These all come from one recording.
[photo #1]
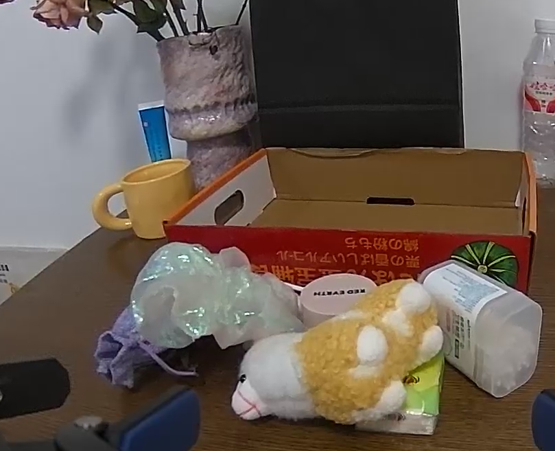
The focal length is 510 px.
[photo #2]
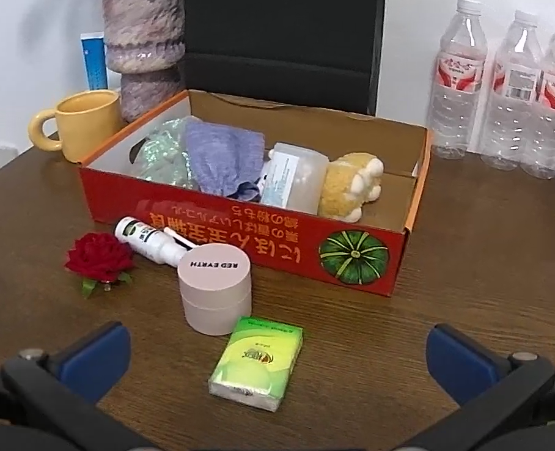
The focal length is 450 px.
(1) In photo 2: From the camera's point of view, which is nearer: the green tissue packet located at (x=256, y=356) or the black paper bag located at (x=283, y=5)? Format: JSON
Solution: {"answer": "green tissue packet"}
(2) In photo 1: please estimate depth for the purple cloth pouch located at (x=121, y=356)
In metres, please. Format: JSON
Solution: {"answer_m": 0.345}
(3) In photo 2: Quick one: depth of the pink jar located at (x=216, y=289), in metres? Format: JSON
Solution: {"answer_m": 0.324}
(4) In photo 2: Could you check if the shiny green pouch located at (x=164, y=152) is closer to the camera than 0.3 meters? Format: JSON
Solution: {"answer": false}
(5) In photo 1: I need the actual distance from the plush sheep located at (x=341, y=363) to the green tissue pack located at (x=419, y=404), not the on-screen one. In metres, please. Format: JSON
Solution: {"answer_m": 0.066}
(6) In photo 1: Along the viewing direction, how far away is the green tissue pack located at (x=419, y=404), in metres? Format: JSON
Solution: {"answer_m": 0.282}
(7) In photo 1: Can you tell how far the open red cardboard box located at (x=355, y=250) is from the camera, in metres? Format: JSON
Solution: {"answer_m": 0.410}
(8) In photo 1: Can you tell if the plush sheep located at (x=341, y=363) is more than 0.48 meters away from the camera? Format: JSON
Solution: {"answer": false}
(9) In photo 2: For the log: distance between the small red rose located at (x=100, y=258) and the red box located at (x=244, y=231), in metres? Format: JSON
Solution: {"answer_m": 0.133}
